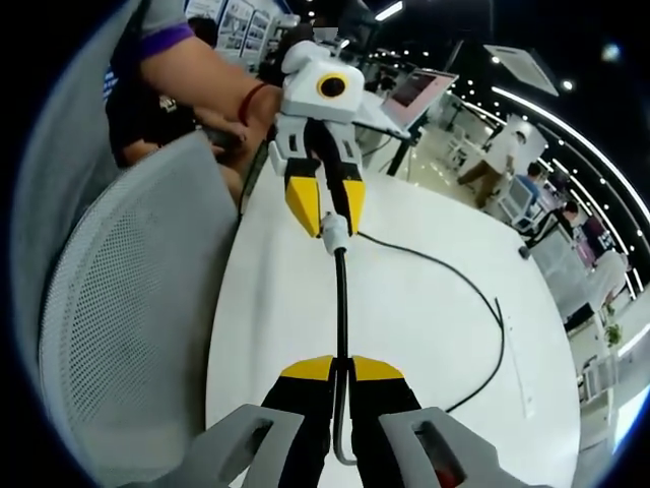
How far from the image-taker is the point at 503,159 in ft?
7.722

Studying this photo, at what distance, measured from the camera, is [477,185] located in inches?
120.09

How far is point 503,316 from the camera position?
0.386m

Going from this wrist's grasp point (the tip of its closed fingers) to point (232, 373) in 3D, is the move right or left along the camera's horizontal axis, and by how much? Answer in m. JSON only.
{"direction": "left", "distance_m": 0.118}

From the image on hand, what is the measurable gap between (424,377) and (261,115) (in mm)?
405

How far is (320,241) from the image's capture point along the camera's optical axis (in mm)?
360

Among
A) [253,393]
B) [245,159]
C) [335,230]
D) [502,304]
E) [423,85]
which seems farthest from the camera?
[245,159]

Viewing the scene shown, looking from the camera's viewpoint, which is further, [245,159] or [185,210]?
[245,159]

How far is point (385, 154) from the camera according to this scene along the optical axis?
6.204 ft

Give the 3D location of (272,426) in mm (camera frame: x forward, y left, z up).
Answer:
(47, 18, -51)

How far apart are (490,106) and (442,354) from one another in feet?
21.305

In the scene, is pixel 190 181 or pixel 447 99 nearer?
pixel 190 181

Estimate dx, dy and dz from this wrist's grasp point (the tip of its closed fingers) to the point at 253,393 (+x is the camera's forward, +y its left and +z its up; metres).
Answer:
(0.061, 0.092, -0.090)

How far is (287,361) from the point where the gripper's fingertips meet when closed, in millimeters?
131

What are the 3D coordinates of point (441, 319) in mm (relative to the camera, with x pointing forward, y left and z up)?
(329, -185, -114)

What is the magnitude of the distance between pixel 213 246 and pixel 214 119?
0.790 m

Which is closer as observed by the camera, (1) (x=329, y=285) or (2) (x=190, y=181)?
(2) (x=190, y=181)

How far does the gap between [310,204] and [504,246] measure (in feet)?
2.680

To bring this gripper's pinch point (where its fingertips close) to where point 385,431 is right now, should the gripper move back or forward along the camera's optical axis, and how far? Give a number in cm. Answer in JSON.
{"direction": "back", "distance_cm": 8.0}

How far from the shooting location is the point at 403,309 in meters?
0.321

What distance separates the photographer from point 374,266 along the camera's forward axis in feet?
1.180

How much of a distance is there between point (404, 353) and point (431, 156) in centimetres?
471.1

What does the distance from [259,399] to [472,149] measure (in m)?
4.557

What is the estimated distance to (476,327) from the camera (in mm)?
341

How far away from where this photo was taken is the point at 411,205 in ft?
1.776

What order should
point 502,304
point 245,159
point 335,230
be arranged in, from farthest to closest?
point 245,159
point 502,304
point 335,230

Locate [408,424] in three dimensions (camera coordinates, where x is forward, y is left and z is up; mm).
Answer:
(47, -22, -52)
